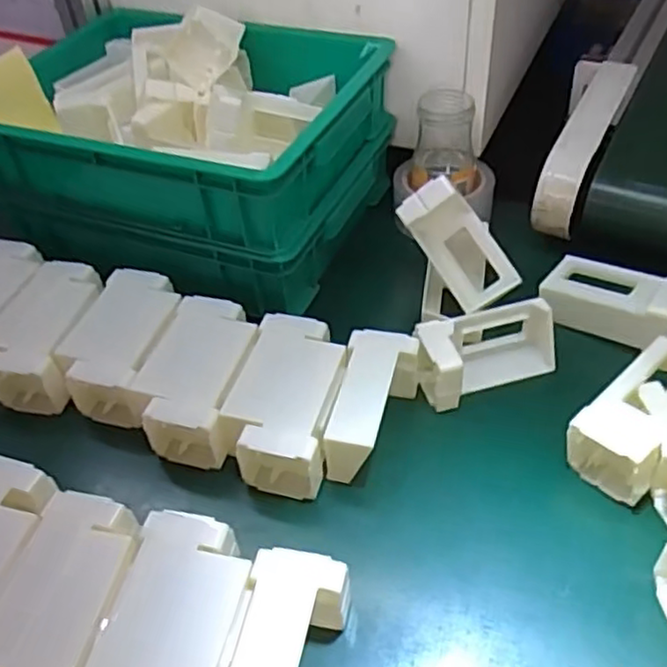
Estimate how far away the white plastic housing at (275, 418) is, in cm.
51.3
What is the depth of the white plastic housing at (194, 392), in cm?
54.3
